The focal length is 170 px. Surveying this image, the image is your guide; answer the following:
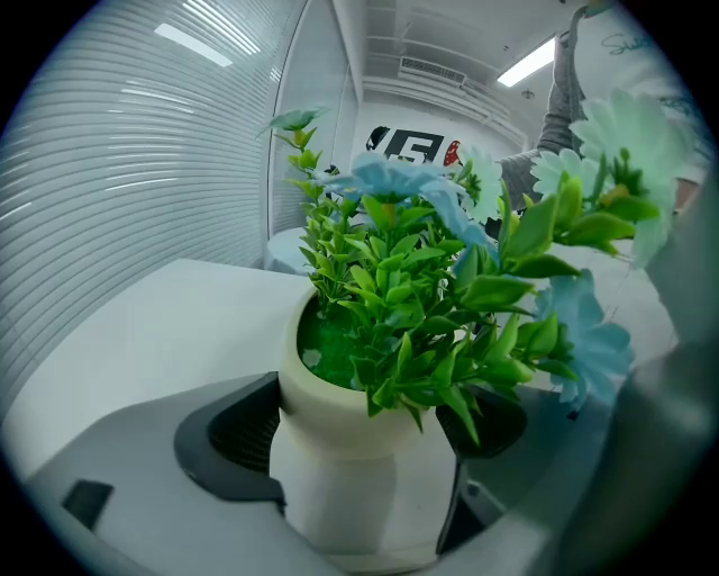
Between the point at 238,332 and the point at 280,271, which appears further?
the point at 280,271

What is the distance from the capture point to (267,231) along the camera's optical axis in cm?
77.3

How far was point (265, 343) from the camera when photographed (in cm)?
16.4

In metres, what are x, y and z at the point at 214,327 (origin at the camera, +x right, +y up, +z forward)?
(-0.174, -0.046, 0.162)

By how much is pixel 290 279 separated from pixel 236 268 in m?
0.124

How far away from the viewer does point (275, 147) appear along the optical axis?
0.617 metres

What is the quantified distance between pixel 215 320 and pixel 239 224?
1.919 feet

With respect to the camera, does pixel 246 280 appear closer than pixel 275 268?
Yes

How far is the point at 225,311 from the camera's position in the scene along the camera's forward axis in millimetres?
191

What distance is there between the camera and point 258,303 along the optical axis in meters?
0.219

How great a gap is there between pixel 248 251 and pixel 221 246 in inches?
6.36

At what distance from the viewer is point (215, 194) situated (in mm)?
413

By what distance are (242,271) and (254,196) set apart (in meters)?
0.543

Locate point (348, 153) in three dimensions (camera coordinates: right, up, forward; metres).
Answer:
(-0.170, 2.020, 2.128)

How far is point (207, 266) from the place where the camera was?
0.932 feet

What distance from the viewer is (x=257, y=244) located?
723 mm

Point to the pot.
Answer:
(338, 474)

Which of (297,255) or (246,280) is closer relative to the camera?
(246,280)
